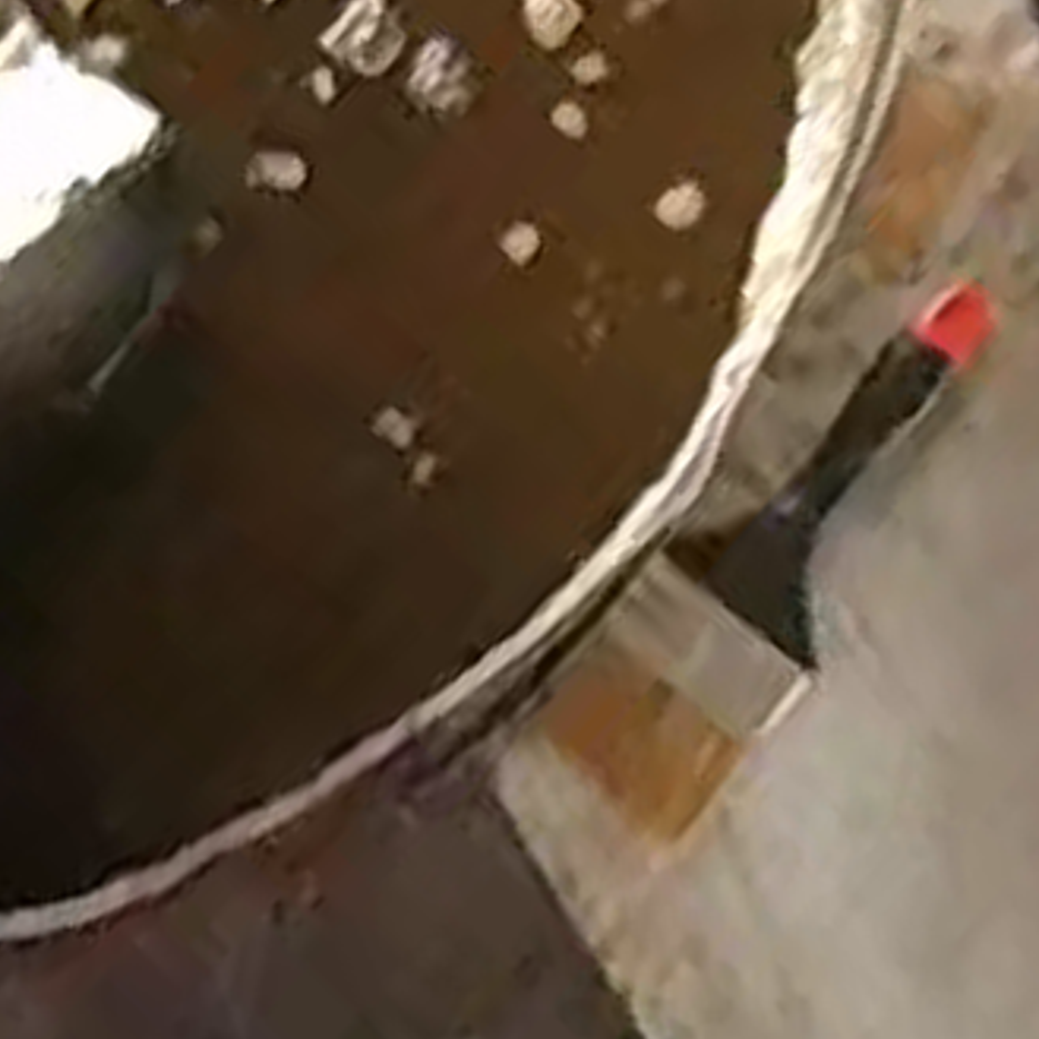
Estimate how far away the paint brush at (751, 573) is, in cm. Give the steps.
Edge pixels: (995, 306), (591, 788)
True span parallel to the image plane ≈ 20.0 cm
Span in pixels = √((995 - 591)² + (788 - 306)²) = 629 px
Focal length ≈ 2460 px
Distance = focal length · true span / span in pixels = 2460 · 20.0 / 629 = 78.2 cm
